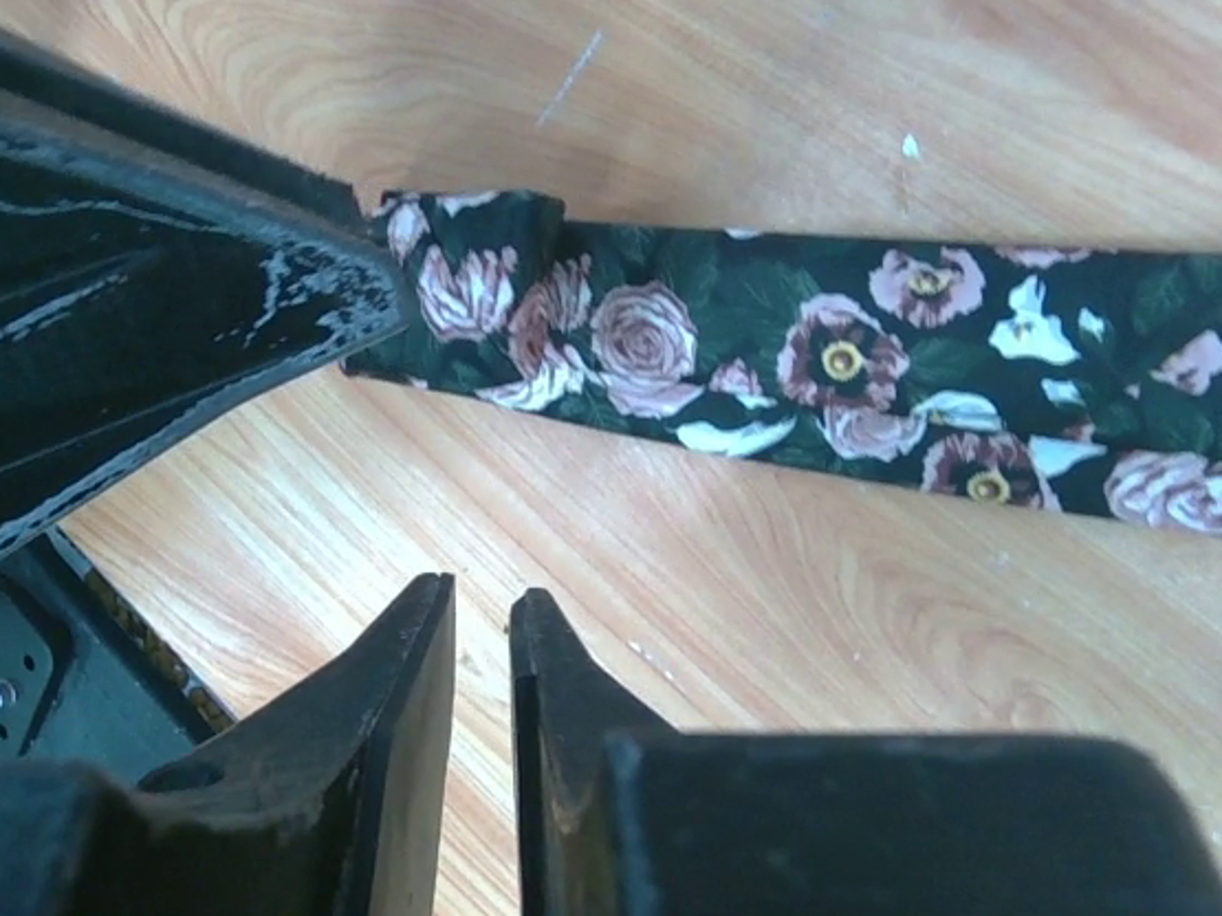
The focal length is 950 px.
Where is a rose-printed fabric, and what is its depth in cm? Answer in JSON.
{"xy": [1170, 390], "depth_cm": 15.0}
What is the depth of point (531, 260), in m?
0.168
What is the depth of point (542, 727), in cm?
8.6
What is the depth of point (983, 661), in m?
0.184
